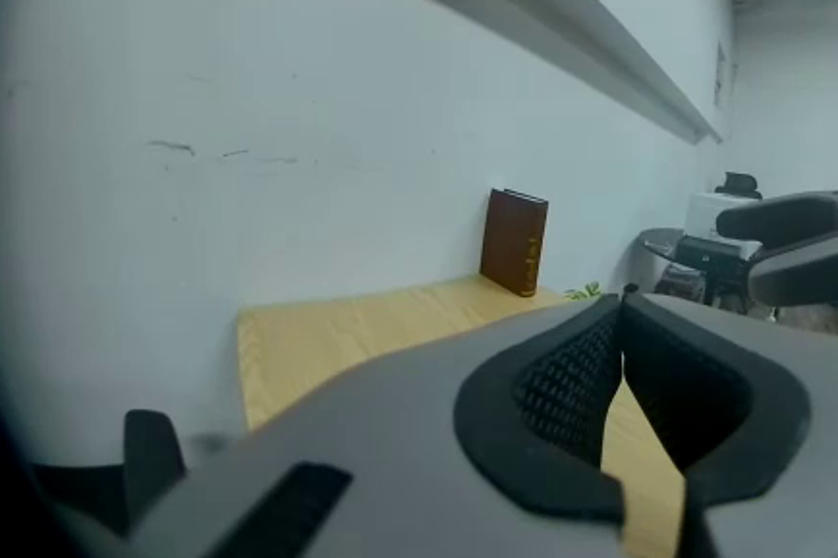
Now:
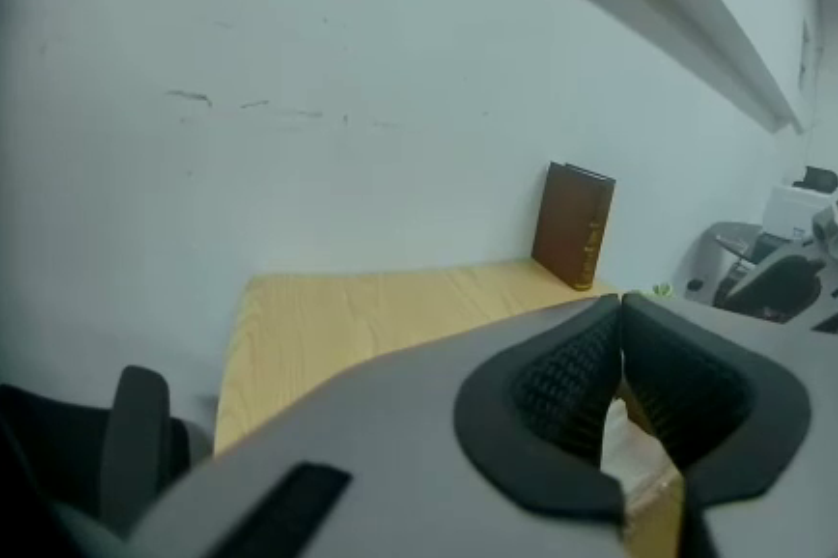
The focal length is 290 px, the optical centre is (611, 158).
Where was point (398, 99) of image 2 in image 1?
[361, 144]
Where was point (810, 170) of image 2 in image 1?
[730, 176]
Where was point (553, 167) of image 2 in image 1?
[494, 193]
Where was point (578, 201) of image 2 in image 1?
[517, 221]
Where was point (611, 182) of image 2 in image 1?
[544, 203]
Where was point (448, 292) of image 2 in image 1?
[415, 308]
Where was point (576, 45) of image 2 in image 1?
[509, 86]
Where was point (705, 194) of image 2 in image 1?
[632, 205]
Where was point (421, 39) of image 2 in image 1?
[379, 90]
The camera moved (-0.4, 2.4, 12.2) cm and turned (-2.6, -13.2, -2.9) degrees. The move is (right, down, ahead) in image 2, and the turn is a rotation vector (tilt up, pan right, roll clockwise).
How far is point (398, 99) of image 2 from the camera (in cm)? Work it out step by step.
In image 1: (361, 144)
Lens distortion: too large to triangulate
Depth: about 38.3 cm
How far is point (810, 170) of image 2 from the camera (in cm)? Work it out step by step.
In image 1: (730, 176)
Lens distortion: too large to triangulate
Depth: about 213.3 cm
